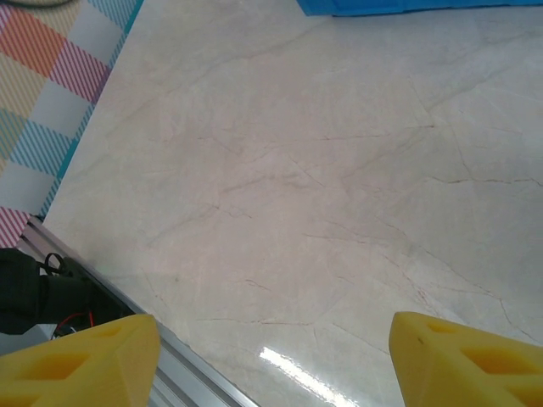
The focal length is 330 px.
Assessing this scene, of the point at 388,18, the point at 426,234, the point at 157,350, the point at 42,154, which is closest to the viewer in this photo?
the point at 157,350

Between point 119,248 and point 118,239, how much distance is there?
1.5 centimetres

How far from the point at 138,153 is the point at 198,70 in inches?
6.17

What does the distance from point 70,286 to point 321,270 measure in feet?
1.130

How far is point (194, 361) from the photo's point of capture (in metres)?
0.345

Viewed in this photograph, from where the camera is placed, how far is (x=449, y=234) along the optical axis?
9.83 inches

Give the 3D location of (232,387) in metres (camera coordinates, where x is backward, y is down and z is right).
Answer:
(-0.313, 0.173, -0.034)

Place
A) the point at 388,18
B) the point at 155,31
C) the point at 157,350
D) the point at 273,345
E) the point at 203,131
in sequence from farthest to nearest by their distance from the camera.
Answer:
the point at 155,31 > the point at 203,131 > the point at 388,18 > the point at 273,345 > the point at 157,350

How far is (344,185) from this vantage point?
12.18 inches

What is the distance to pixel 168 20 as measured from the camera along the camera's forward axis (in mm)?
593

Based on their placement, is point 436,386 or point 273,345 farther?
point 273,345

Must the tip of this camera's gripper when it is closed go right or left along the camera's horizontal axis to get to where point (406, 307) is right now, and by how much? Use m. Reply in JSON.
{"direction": "right", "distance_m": 0.104}

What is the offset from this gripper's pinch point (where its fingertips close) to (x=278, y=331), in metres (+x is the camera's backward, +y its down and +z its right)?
(-0.210, 0.081, 0.009)

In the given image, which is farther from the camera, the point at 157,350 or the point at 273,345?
the point at 273,345

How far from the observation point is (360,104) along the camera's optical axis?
32.5cm

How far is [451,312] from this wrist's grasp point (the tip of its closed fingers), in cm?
19.6

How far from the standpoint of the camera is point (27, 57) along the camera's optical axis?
1.985 ft

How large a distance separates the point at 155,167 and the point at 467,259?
402 mm

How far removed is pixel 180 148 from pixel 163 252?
144 millimetres

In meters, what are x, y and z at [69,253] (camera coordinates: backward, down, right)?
(-0.546, 0.080, -0.326)

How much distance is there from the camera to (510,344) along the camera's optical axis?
0.227 ft

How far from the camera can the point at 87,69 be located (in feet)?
2.253

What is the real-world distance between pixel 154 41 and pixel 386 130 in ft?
1.599

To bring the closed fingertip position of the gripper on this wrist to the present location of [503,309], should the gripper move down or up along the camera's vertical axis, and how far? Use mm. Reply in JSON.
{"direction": "down", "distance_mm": 34}

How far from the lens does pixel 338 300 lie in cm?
28.1

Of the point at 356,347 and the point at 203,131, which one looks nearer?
the point at 356,347

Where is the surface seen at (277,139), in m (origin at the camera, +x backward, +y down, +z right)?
(-0.371, -0.073, 0.011)
